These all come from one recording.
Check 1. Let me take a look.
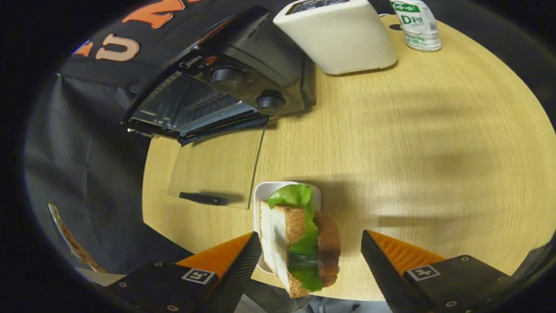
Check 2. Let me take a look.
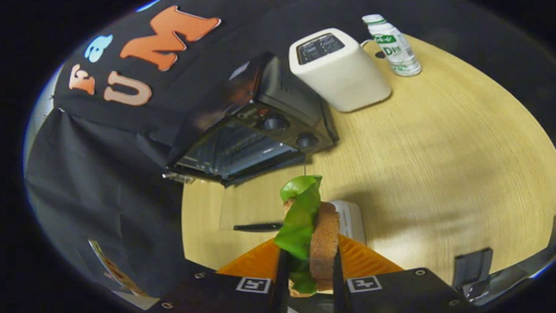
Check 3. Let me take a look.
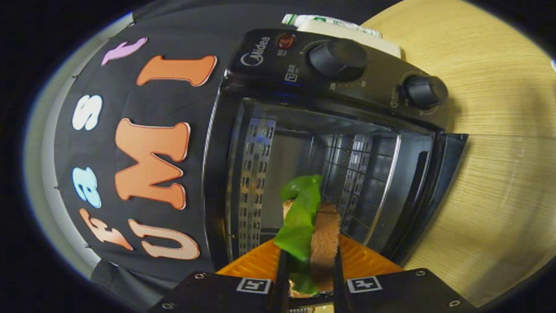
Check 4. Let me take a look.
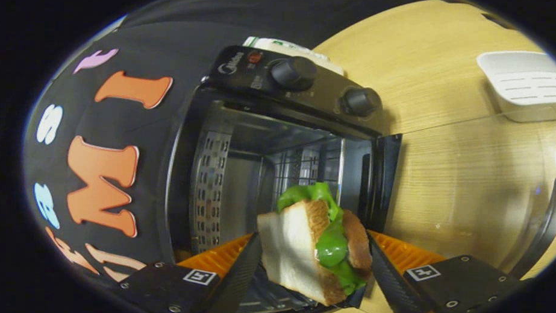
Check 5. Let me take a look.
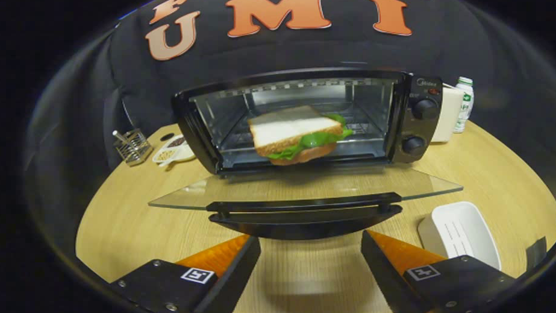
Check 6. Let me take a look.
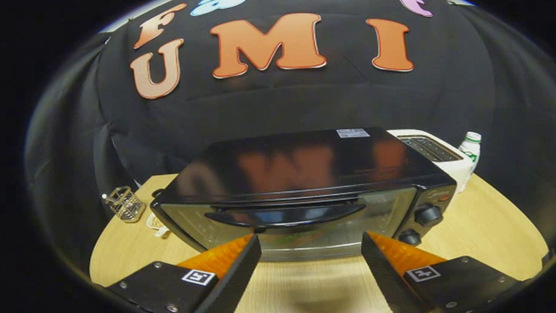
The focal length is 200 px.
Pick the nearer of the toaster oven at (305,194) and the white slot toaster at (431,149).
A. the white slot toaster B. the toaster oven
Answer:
B. the toaster oven
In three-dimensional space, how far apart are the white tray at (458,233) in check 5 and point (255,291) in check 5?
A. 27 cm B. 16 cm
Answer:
A. 27 cm
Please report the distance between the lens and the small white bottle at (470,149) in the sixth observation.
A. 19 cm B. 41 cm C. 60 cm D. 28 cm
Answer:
D. 28 cm
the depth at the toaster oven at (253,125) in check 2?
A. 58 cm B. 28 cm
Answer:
B. 28 cm
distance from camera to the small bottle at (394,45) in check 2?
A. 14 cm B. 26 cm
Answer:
B. 26 cm
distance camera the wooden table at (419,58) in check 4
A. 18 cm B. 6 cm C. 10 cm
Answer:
A. 18 cm
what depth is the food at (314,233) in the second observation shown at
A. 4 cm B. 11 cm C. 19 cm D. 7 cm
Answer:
B. 11 cm
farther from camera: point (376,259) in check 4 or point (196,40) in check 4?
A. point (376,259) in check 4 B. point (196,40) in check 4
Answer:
B. point (196,40) in check 4
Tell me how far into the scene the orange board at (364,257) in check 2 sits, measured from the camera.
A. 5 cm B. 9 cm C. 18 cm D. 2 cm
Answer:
B. 9 cm
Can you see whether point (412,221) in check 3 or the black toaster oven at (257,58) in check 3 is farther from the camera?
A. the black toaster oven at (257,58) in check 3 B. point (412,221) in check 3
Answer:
B. point (412,221) in check 3
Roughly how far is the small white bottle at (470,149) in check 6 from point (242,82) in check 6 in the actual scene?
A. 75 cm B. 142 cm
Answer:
A. 75 cm
